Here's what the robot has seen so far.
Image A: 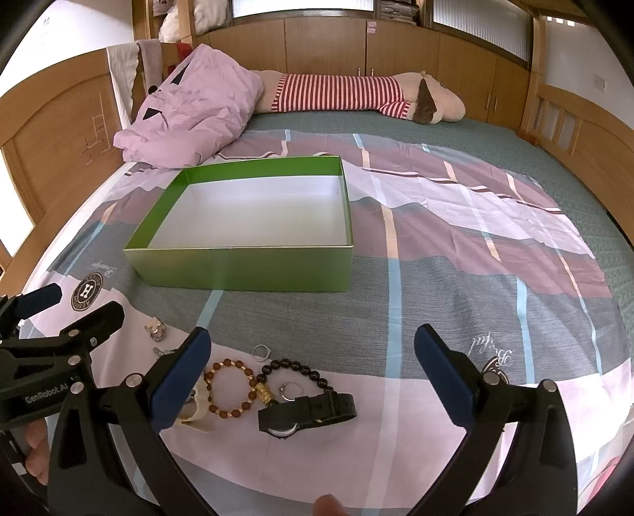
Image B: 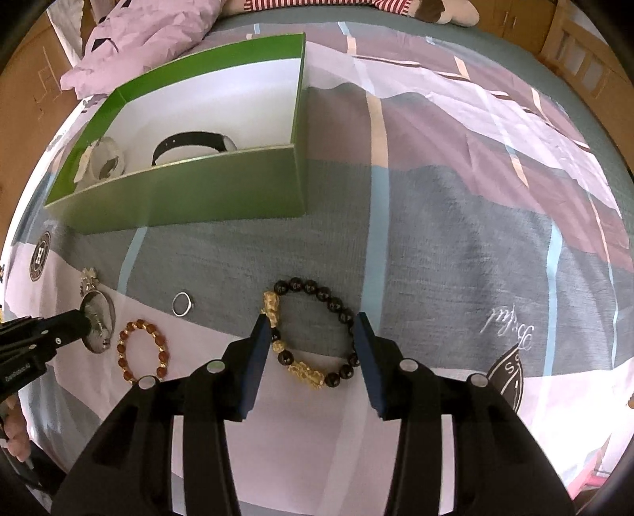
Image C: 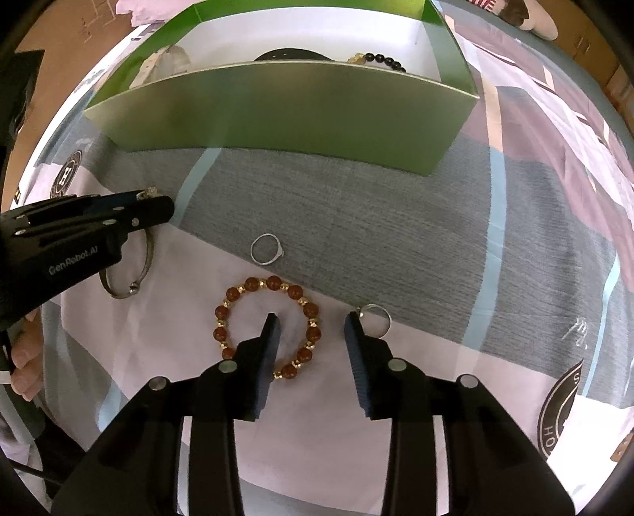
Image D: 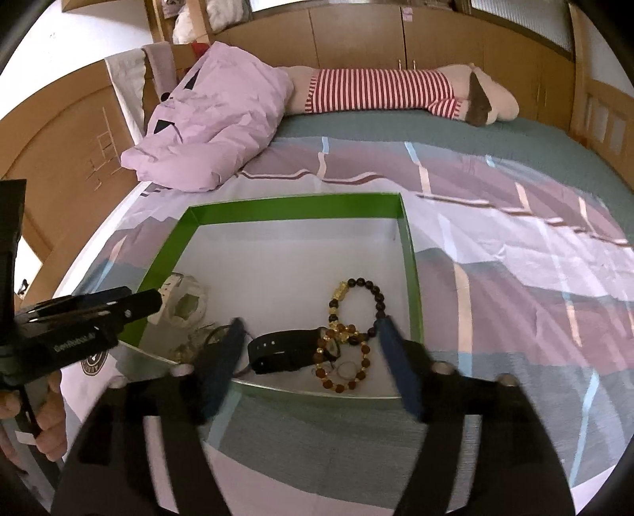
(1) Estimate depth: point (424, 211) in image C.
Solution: roughly 136 mm
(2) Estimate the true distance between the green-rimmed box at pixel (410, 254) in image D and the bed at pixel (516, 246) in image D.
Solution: roughly 212 mm
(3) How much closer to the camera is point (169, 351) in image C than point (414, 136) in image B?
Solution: 72 mm
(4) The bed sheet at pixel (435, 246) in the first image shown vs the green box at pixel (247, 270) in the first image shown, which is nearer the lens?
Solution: the green box
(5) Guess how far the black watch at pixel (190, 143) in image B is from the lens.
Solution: roughly 158 mm
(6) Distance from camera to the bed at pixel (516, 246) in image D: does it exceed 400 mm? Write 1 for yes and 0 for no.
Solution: 0
